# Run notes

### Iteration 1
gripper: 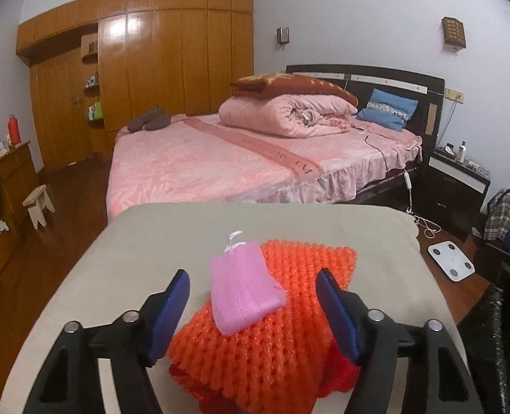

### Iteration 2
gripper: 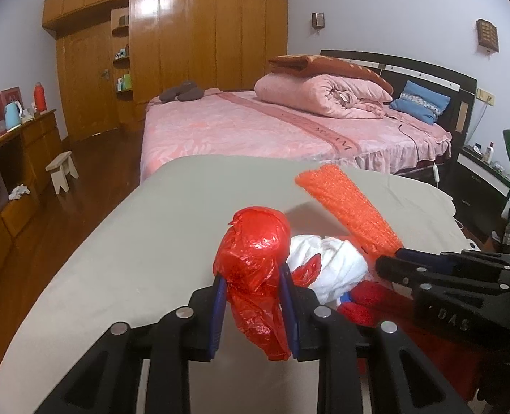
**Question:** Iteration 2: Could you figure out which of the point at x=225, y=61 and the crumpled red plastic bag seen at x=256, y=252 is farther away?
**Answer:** The point at x=225, y=61.

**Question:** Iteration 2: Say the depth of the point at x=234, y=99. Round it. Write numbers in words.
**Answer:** One hundred forty-two centimetres.


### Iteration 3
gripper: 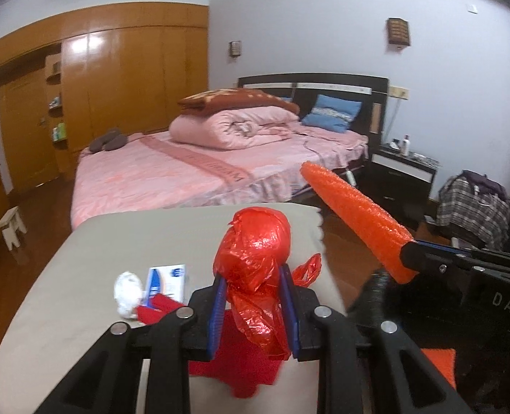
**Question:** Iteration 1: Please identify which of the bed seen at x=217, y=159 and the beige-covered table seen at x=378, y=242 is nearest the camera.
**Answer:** The beige-covered table.

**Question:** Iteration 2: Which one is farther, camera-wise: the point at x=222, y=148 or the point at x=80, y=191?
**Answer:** The point at x=80, y=191.

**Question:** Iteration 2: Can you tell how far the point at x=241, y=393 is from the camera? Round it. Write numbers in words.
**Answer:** Eleven centimetres.

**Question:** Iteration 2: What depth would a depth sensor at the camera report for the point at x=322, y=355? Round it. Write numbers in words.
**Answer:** Six centimetres.

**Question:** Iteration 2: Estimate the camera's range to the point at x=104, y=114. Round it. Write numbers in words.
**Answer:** Two hundred fifty-four centimetres.

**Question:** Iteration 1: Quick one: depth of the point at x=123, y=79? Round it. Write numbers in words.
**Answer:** Two hundred twelve centimetres.

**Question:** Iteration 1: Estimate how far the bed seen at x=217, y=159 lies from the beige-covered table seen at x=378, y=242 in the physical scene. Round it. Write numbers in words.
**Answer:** Sixty-four centimetres.

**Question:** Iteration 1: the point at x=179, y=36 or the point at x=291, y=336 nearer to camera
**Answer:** The point at x=291, y=336.

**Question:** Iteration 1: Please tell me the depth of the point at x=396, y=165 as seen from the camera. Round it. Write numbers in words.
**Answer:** One hundred ten centimetres.

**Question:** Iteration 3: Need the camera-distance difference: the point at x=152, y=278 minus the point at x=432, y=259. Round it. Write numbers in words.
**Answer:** Seventeen centimetres.

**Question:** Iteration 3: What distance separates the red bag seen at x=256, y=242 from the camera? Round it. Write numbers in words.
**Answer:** Eleven centimetres.

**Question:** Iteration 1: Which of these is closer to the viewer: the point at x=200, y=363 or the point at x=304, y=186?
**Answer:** The point at x=200, y=363.

